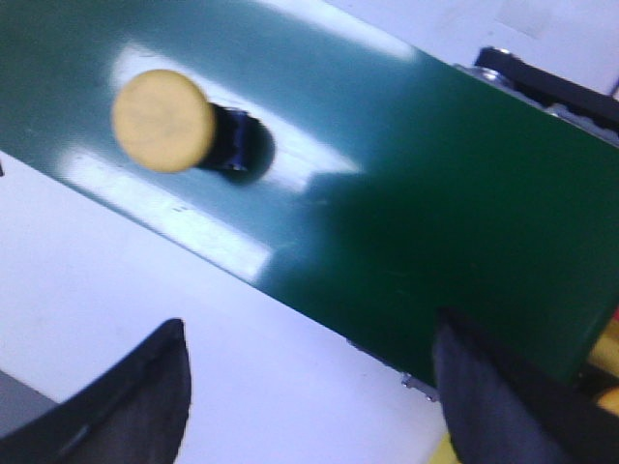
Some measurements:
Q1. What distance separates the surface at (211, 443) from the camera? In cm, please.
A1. 33.5 cm.

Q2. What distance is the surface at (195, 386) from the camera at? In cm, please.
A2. 33.3 cm.

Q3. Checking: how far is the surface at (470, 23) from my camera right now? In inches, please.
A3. 11.7 in.

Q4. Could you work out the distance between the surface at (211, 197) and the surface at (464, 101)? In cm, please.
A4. 13.6 cm.

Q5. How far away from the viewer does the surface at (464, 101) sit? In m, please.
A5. 0.235 m.

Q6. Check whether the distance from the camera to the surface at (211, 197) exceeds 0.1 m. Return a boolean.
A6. True

